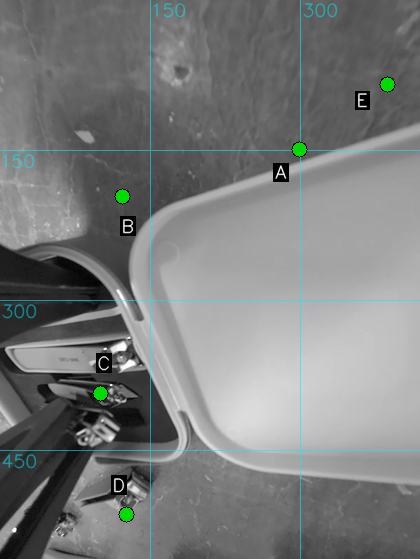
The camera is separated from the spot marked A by 6.9 cm.
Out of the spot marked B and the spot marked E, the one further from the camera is the spot marked B.
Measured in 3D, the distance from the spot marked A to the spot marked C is 12.2 cm.
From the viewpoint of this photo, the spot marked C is 10.7 cm away.
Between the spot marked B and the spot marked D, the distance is 23.6 cm.
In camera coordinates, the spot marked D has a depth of 17.7 cm.
